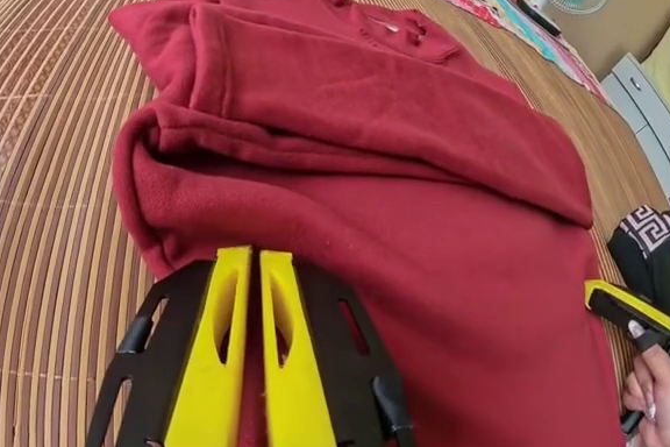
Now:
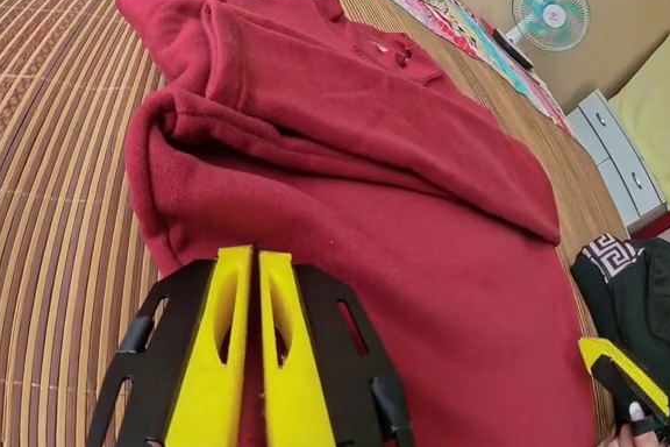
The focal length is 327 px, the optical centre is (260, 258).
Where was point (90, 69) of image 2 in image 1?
[90, 81]
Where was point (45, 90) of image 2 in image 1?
[49, 106]
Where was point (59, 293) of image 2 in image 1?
[64, 292]
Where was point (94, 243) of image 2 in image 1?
[95, 245]
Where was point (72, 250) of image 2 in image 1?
[75, 252]
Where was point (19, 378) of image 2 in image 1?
[29, 370]
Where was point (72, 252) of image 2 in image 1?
[75, 254]
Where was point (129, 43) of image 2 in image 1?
[126, 53]
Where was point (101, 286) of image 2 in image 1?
[101, 284]
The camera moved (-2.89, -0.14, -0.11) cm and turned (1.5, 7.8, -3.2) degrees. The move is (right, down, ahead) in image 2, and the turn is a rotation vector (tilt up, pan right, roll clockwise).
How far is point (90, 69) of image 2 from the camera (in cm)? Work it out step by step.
Match in image 1: (90, 81)
Lens distortion: too large to triangulate
Estimated depth ≈ 20.8 cm
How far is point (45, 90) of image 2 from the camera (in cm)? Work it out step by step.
Match in image 1: (49, 106)
Lens distortion: too large to triangulate
Estimated depth ≈ 18.7 cm
